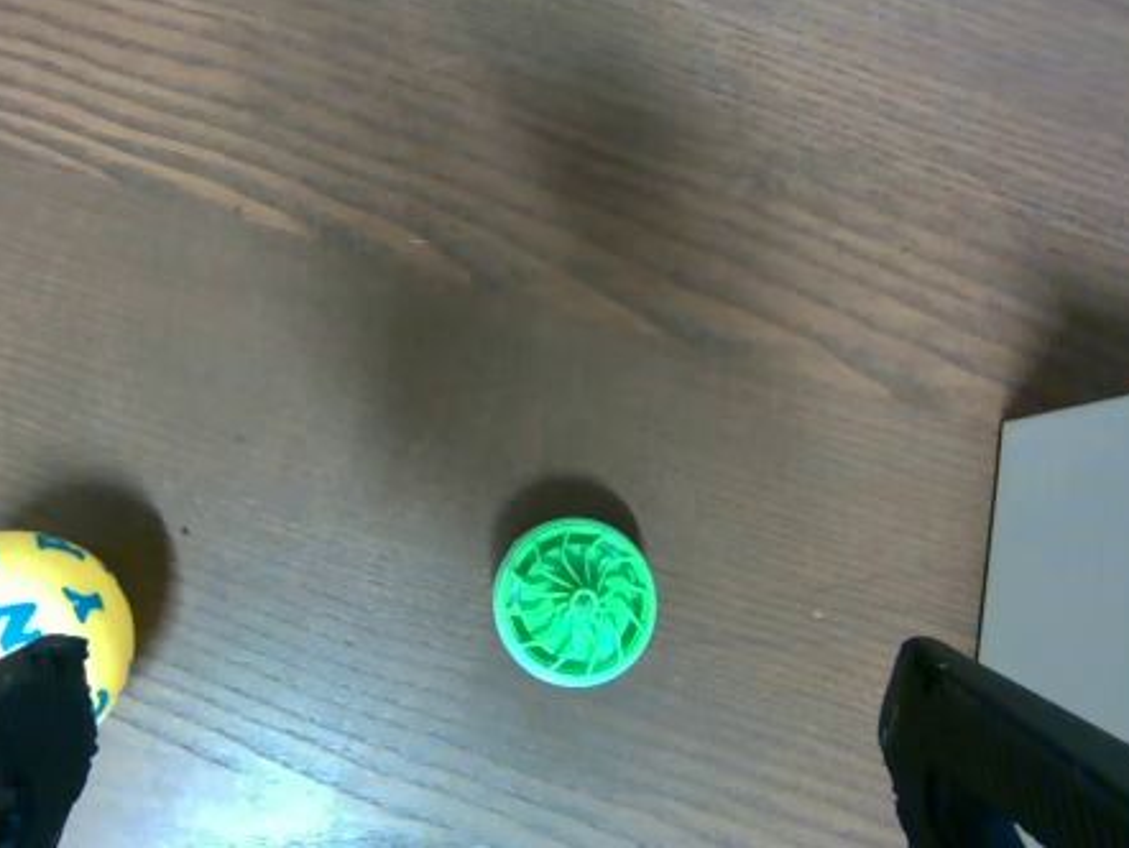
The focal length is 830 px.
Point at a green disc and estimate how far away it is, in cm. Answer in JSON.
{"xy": [575, 591], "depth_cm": 25.7}
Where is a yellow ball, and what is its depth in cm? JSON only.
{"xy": [14, 588], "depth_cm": 21.9}
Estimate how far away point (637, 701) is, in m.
0.28
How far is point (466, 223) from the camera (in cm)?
30.7
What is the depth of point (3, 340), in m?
0.29
